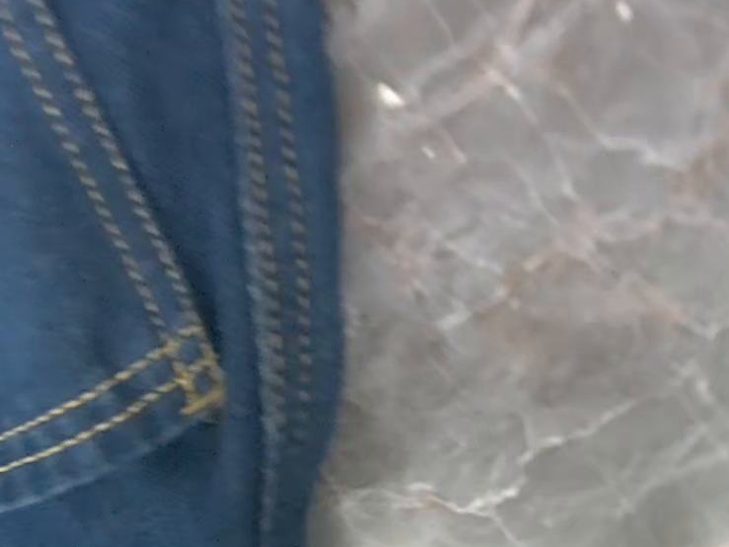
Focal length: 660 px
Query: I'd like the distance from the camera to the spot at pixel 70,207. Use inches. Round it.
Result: around 5 inches
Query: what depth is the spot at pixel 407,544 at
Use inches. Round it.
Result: around 5 inches
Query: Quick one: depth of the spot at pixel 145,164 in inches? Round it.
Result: around 5 inches
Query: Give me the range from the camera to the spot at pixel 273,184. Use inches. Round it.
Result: around 5 inches
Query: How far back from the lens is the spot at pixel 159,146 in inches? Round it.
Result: around 5 inches
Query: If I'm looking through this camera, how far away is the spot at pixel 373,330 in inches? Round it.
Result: around 5 inches
